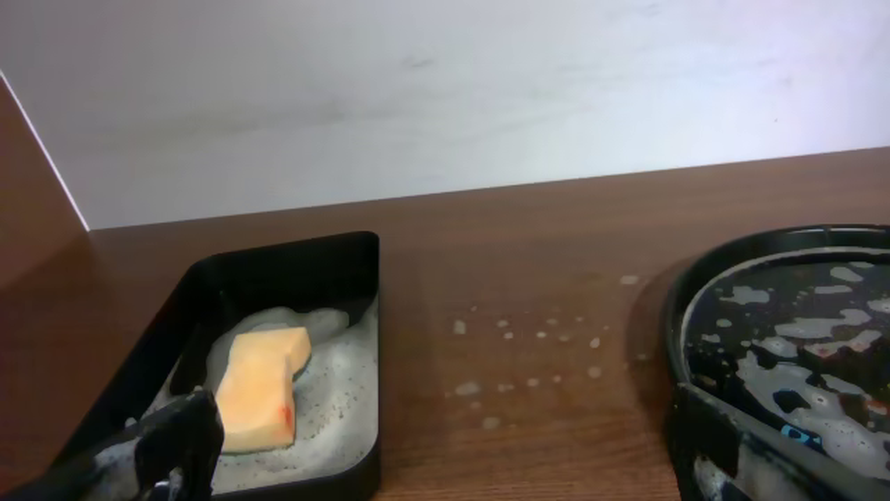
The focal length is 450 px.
The horizontal offset in the image from the tool tip to the orange sponge at 260,387 is 4.7 inches left.
Straight-line range from the fingertips to the soapy rectangular tray at 301,260: 15.0 inches.
The forward offset of the orange sponge at 260,387 from the gripper's fingertips along the tool axis is 6.0 inches.
